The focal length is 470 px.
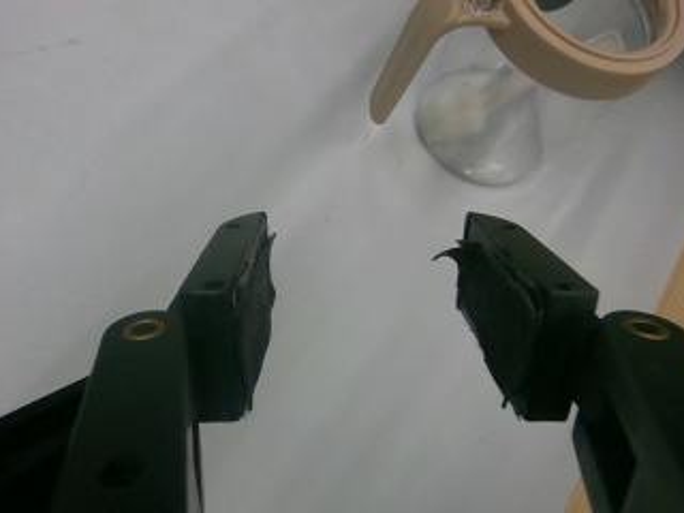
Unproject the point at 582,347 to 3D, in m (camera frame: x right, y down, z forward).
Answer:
(0.040, 0.015, 0.078)

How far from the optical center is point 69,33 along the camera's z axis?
0.744ft

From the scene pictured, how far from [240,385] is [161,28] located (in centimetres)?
22.5

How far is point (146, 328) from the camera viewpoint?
7.5cm

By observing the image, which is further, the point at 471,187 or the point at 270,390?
the point at 471,187

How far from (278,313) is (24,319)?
0.102m

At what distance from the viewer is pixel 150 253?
0.201 meters

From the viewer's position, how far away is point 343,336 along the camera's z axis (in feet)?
0.678

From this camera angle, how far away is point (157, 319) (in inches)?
2.98

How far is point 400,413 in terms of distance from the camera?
0.200m

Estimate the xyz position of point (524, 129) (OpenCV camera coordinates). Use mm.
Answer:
(104, -73, 267)

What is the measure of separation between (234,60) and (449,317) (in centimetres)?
17.1

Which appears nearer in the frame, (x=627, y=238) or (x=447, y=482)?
(x=447, y=482)

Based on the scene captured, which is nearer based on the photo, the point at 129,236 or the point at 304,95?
the point at 129,236

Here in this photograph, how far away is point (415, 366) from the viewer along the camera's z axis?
0.209m

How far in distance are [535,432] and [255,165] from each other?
0.179 meters

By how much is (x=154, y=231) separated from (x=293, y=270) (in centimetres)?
6.4

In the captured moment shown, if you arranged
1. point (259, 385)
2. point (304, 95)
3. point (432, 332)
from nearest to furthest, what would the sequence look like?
point (259, 385), point (432, 332), point (304, 95)

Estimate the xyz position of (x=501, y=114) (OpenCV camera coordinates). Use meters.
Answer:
(0.091, -0.081, 0.267)

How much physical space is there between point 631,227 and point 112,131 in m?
0.276

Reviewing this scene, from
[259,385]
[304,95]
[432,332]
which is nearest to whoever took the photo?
[259,385]

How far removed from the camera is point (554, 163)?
0.264 metres

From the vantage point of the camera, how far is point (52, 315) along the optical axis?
0.604 feet
